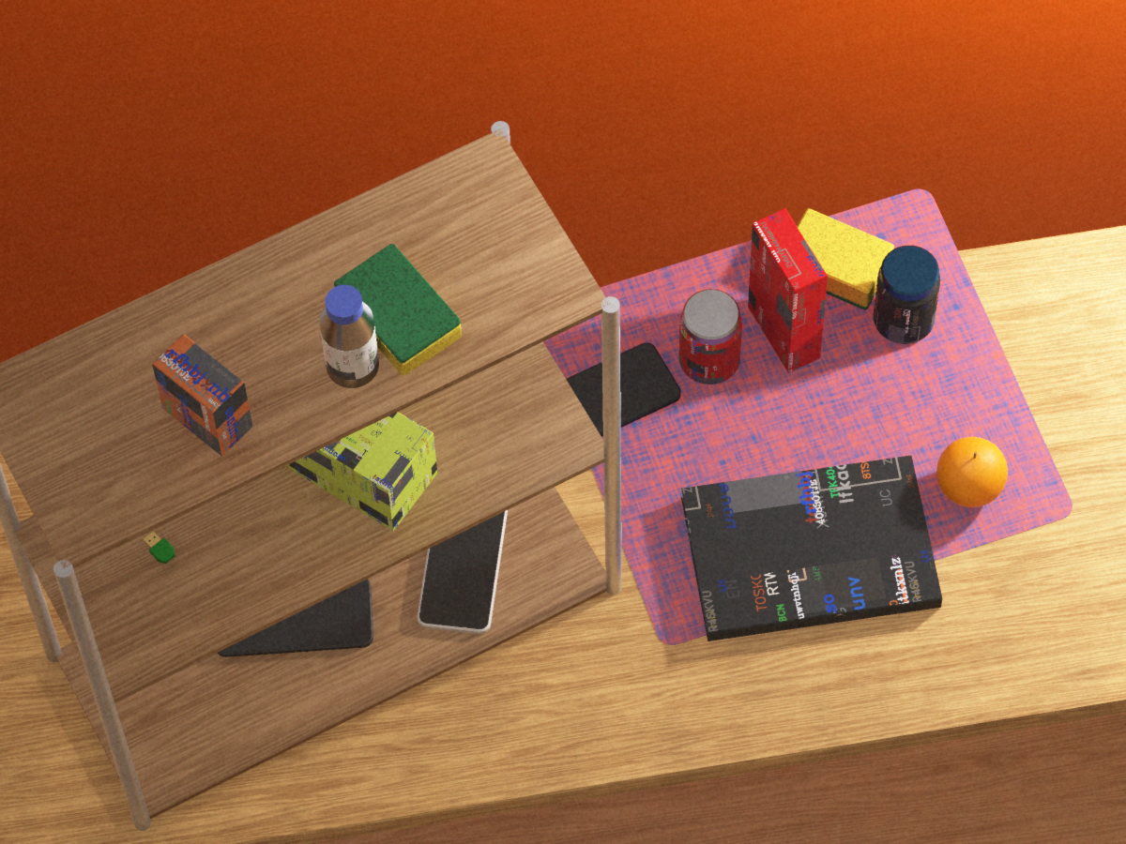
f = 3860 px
Question: At what distance from the camera does the phone at (463, 579) appear (meters)?
Answer: 3.73 metres

Question: How far off is the spot at pixel (296, 110) from whoever took this picture (meters)?
Answer: 4.07 metres

Question: Which is farther away in this picture, the spot at pixel (891, 821) or the sponge at (403, 309)?
Answer: the spot at pixel (891, 821)

Question: Quick sanity check: the spot at pixel (911, 42) more than 10 metres out from the camera?
Answer: no

Question: What is the depth value of the box at (203, 395) (meters)?
Answer: 3.11 metres

Question: Tell me the distance between the camera and the spot at pixel (766, 592). Give it in meters.
Answer: 3.71 metres

Question: Let me know the depth of the spot at pixel (152, 324). Give it in meters.
Answer: 3.23 metres

